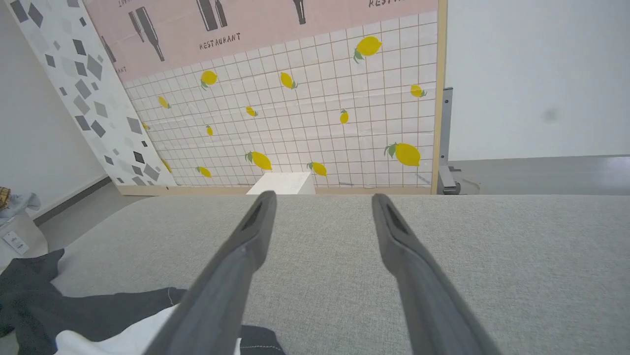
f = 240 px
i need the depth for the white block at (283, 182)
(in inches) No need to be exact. 38 inches.
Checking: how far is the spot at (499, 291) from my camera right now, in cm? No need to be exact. 22 centimetres.
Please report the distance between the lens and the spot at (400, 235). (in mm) 81 millimetres.
